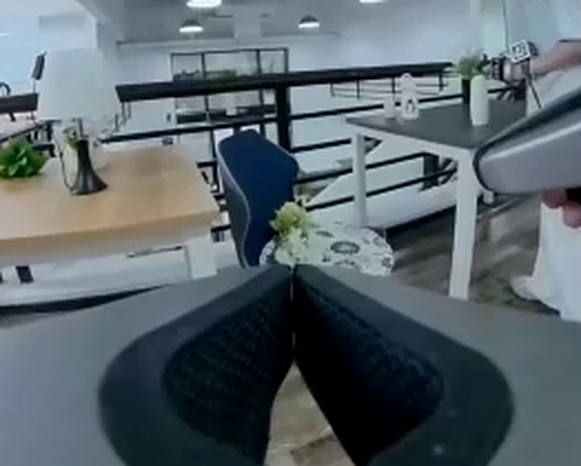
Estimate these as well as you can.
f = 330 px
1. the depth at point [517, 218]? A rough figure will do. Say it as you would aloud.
Two hundred fourteen centimetres.
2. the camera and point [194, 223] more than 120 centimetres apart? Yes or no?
No.
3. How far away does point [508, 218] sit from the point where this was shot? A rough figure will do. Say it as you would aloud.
Two hundred seventeen centimetres.
